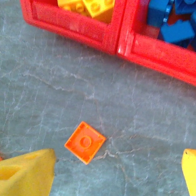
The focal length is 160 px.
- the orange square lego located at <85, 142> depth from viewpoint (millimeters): 172
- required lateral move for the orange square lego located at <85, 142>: left
